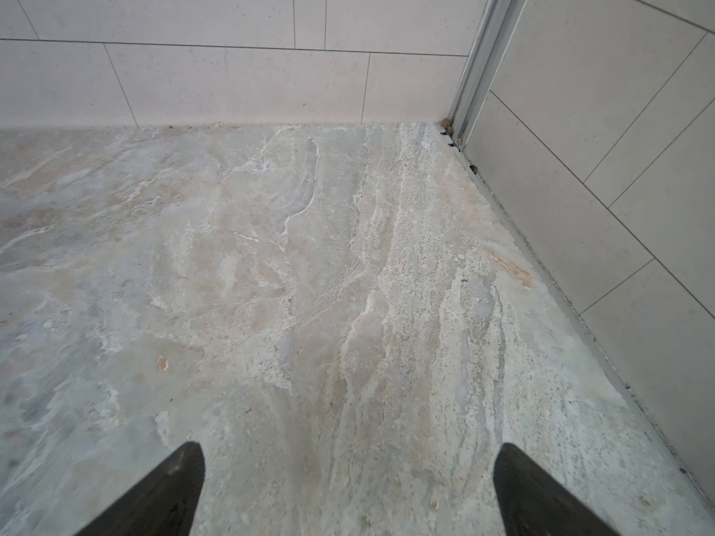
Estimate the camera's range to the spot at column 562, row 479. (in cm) 19.3 cm
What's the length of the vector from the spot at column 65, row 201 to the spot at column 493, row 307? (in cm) 42.5 cm
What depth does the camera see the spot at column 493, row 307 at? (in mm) 267 mm
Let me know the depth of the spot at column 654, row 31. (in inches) 9.9 in
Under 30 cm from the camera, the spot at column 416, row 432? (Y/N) Y
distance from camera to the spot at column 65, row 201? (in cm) 29.4 cm
